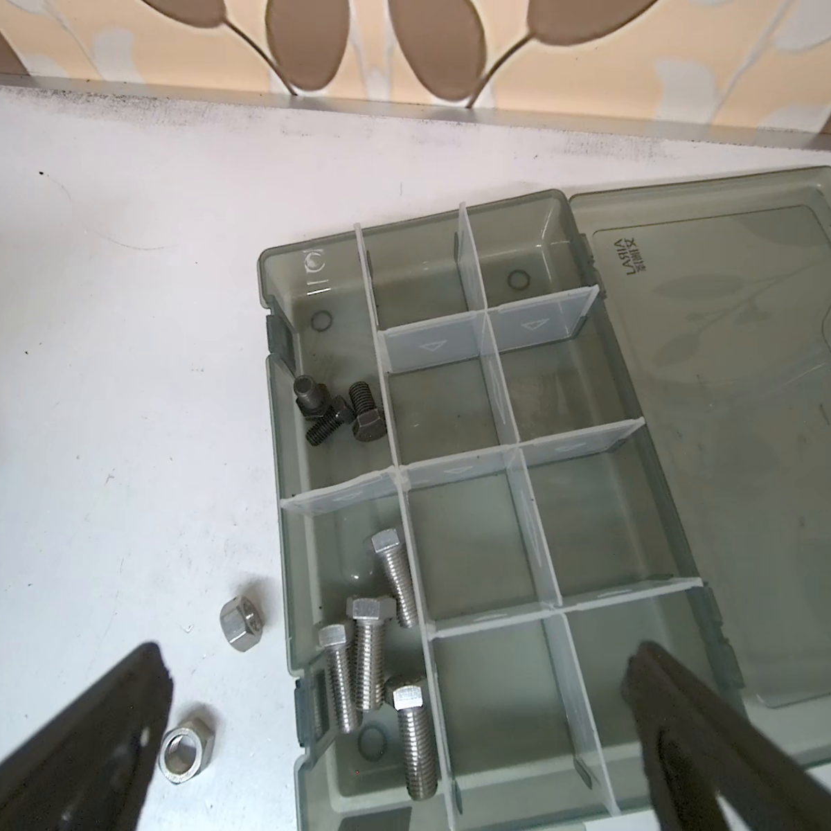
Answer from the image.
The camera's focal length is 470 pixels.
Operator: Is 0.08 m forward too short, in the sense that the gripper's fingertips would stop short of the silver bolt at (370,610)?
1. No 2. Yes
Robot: 2
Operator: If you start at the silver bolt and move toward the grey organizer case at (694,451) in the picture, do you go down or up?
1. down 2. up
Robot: 2
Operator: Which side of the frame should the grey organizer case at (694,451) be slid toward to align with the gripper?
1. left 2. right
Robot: 1
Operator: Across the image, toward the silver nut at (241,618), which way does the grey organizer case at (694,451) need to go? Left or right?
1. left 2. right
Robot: 1
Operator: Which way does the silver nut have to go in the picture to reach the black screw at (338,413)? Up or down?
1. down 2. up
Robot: 2
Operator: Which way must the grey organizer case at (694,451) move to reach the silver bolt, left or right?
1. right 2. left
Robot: 2
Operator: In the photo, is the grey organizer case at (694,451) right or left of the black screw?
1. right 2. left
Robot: 1
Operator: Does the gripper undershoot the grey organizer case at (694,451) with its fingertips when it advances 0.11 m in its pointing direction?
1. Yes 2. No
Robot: 1
